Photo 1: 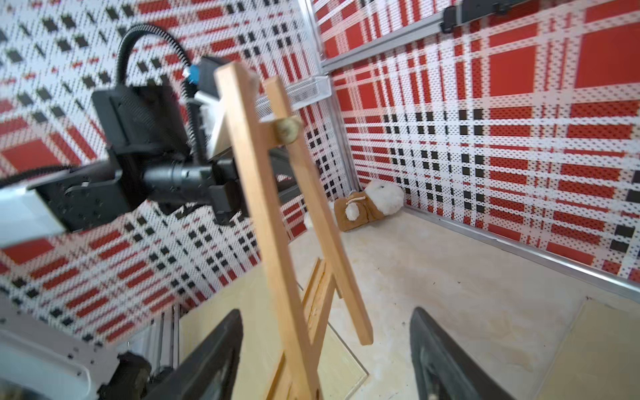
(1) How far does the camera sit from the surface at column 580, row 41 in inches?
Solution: 12.5 inches.
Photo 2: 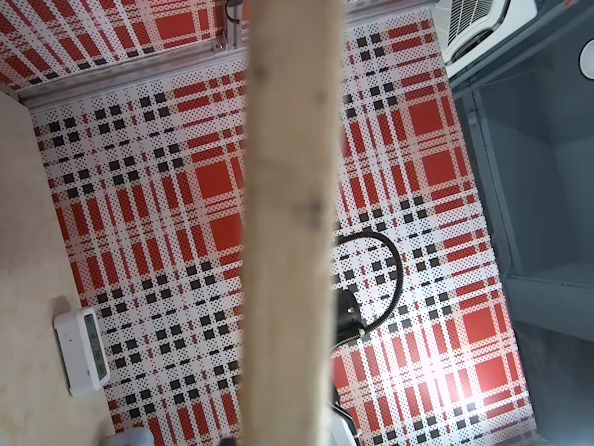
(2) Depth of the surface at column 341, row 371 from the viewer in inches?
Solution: 33.2 inches.
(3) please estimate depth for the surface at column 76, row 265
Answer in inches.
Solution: 29.9 inches.
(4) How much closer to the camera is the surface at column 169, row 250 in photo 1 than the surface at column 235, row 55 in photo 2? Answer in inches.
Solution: 6.8 inches.
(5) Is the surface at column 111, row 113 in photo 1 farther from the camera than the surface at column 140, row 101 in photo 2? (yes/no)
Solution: No.
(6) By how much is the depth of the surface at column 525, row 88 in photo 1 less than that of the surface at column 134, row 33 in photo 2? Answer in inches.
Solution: 12.1 inches.
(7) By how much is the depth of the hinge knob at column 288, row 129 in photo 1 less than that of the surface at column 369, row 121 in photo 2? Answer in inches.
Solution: 28.1 inches.
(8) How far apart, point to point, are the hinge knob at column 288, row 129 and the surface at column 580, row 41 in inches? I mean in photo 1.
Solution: 17.6 inches.
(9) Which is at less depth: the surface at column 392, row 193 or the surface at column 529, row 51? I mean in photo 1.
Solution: The surface at column 529, row 51.
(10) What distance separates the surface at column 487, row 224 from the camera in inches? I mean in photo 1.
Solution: 23.0 inches.
